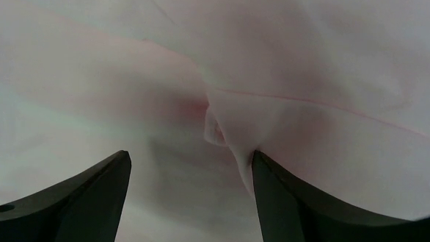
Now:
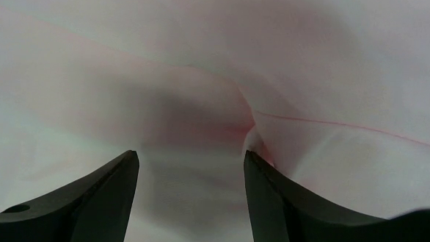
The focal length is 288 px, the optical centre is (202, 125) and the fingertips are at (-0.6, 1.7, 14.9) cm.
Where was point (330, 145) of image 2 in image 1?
[280, 118]
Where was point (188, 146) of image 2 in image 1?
[153, 121]
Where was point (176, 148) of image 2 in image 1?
[142, 123]
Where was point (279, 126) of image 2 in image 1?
[232, 100]
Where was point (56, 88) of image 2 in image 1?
[37, 65]
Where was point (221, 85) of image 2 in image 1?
[175, 60]
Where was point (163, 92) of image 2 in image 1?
[126, 67]
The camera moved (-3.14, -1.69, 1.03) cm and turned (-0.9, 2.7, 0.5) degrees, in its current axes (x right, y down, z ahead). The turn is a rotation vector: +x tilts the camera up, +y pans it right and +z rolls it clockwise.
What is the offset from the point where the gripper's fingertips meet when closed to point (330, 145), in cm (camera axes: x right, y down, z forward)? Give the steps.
Match in image 1: (280, 118)
Lens distortion: small
Corrected for the turn = (280, 118) rotated by (0.9, -2.7, -0.5) degrees = (266, 113)
Disparity in x = 266 - 330 = -64 px
Pixels from centre = 266 - 202 = 64 px
Depth = (focal length * move right - pixels from centre * move ahead) / disparity = (288 * (-3.14) - 64 * 1.03) / (-64) = (-904.32 - 65.92) / (-64) = -970.24 / (-64) = 15.2 cm
Right of the camera = (x - centre x) * depth / focal length = (330 - 202) * 15.2 / 288 = 6.8 cm
Down from the camera = (y - centre y) * depth / focal length = (145 - 125) * 15.2 / 288 = 1.1 cm
Offset = (right, down, depth) - fingertips = (6.8, 1.1, 15.2) - (-0.6, 1.7, 14.9) = (7.4, -0.6, 0.3) cm
Would closing now pinch that exact spot? no
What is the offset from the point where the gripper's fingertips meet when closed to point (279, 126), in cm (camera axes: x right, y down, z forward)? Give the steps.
Match in image 1: (232, 100)
Lens distortion: small
Corrected for the turn = (232, 100) rotated by (0.9, -2.7, -0.5) degrees = (218, 95)
Disparity in x = 218 - 279 = -61 px
Pixels from centre = 218 - 202 = 16 px
Depth = (focal length * move right - pixels from centre * move ahead) / disparity = (288 * (-3.14) - 16 * 1.03) / (-61) = (-904.32 - 16.48) / (-61) = -920.8 / (-61) = 15.1 cm
Right of the camera = (x - centre x) * depth / focal length = (279 - 202) * 15.1 / 288 = 4.0 cm
Down from the camera = (y - centre y) * depth / focal length = (126 - 125) * 15.1 / 288 = 0.1 cm
Offset = (right, down, depth) - fingertips = (4.0, 0.1, 15.1) - (-0.6, 1.7, 14.9) = (4.6, -1.6, 0.2) cm
Would closing now pinch that exact spot? maybe
